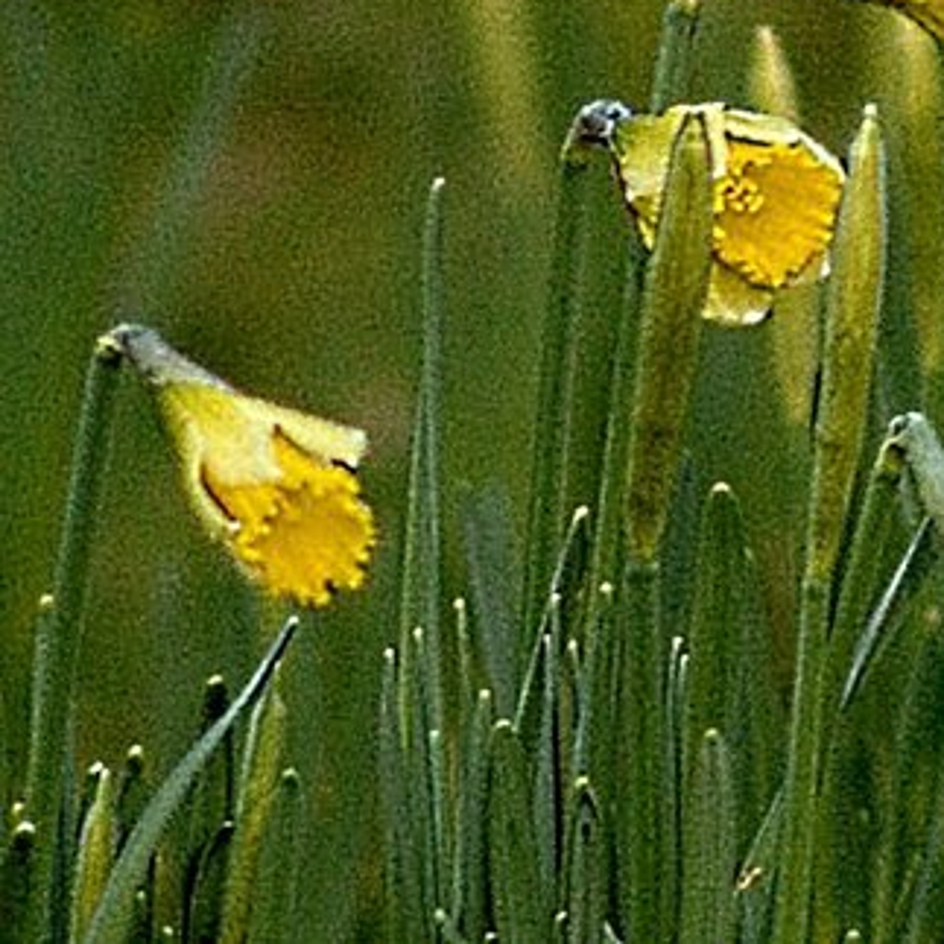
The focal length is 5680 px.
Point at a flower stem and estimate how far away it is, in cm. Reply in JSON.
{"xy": [68, 626], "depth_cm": 74.2}
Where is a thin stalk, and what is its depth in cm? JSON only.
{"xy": [553, 378], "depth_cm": 76.1}
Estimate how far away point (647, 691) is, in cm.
73.2
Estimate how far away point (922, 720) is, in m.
0.811
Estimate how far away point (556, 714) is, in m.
0.765
